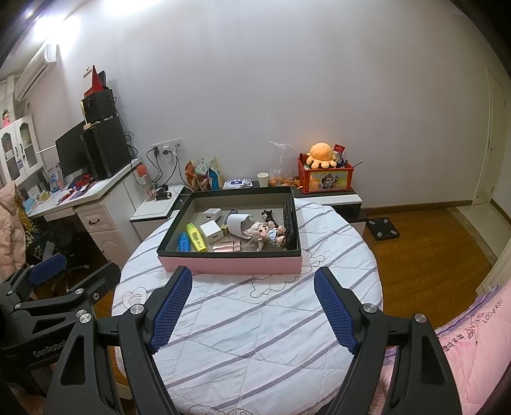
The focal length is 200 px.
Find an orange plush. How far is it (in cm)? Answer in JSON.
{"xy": [322, 153], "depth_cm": 108.5}
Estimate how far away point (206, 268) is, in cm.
37.0
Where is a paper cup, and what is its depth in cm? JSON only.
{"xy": [263, 176], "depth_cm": 126.5}
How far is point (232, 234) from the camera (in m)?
0.463
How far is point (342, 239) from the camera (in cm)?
40.6
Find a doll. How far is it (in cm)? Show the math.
Location: (261, 232)
Edge pixels: (251, 238), (285, 230)
Span in the image = √((285 − 251)² + (238 − 230)²) = 35 px
Physical span ≈ 7.3 cm
Depth = focal length × physical span / span in the image = 200 × 7.3 / 35 = 41.7 cm
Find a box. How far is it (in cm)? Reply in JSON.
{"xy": [275, 260], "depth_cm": 33.8}
